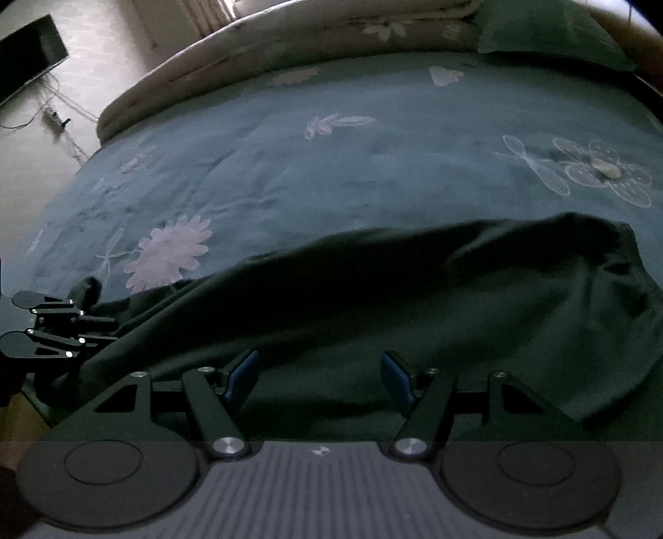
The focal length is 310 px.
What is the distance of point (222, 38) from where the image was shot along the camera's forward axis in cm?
74.8

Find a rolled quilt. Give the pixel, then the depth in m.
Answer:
(290,46), 0.728 m

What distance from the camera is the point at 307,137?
434 millimetres

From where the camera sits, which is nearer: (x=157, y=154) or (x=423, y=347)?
(x=423, y=347)

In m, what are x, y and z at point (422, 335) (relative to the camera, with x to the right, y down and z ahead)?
(0.071, 0.037, 0.205)

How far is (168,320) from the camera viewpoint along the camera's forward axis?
231 mm

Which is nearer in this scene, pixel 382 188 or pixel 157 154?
pixel 382 188

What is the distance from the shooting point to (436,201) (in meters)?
0.281

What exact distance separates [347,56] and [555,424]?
939 millimetres

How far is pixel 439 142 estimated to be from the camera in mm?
342

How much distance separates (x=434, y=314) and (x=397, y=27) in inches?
32.91

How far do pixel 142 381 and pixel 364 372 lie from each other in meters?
0.153

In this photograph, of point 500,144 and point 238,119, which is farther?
point 238,119

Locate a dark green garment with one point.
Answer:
(414, 298)

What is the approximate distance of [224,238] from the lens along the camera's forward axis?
339 millimetres

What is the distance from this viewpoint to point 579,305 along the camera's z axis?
0.550 feet

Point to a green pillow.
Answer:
[551,33]

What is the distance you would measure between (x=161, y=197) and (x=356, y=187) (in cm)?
34.1

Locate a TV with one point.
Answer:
[28,54]

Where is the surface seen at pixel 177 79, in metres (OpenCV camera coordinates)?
(-0.541, -0.772, 0.897)

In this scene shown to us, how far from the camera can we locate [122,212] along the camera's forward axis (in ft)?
1.590
